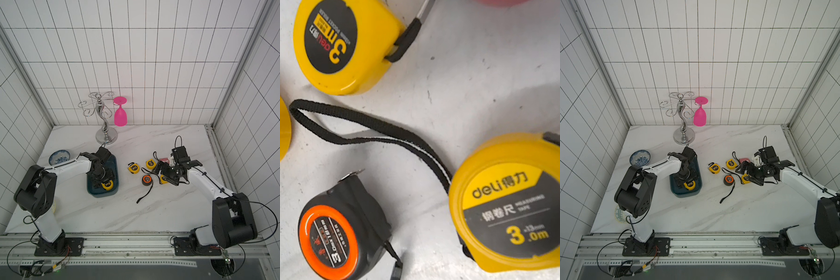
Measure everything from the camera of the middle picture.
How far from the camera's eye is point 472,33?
0.482 feet

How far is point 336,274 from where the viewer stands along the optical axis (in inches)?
6.19

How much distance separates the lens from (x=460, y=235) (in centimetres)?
13.7

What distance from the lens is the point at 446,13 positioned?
0.495ft

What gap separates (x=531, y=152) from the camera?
4.61 inches

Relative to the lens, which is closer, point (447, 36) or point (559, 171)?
point (559, 171)

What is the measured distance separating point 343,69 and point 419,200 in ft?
0.27

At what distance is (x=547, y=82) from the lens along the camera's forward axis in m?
0.14

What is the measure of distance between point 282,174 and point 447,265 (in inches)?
5.82

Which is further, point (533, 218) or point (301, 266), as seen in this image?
point (301, 266)

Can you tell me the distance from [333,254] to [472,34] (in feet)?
0.44

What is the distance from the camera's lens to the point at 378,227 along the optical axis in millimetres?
160

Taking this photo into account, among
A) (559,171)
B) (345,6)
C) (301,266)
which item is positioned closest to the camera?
(559,171)

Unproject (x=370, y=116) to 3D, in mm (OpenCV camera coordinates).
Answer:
(-32, -13, 177)

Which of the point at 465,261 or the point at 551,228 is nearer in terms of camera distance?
the point at 551,228

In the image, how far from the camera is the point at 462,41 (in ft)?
0.49

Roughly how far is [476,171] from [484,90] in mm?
41

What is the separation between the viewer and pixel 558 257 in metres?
0.12

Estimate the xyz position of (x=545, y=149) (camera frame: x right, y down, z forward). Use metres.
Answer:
(0.045, 0.004, 0.116)

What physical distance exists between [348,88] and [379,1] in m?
0.04

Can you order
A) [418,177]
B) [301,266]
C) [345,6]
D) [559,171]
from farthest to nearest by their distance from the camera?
[301,266], [418,177], [345,6], [559,171]

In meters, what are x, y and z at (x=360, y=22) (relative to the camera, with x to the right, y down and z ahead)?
(-0.030, -0.053, 0.143)

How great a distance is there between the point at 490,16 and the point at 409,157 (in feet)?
0.25
